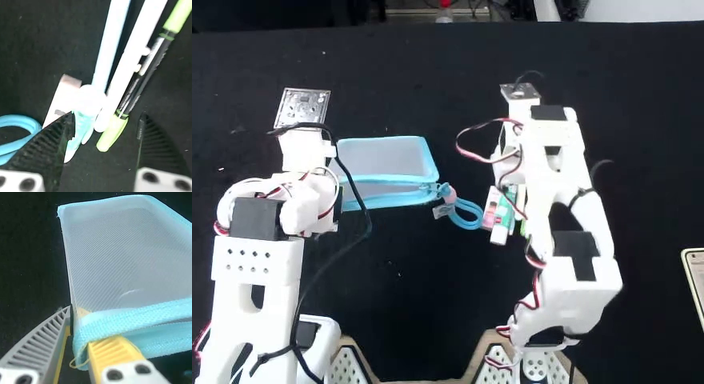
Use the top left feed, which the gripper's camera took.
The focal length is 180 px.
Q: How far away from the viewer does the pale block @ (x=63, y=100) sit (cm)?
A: 14.3 cm
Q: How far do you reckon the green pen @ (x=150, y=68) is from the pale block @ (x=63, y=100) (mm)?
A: 70 mm
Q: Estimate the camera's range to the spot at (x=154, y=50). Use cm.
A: 12.7 cm
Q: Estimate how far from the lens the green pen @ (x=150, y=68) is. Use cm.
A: 13.1 cm
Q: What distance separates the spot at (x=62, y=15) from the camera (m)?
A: 0.122 m
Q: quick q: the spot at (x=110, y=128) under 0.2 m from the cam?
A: yes
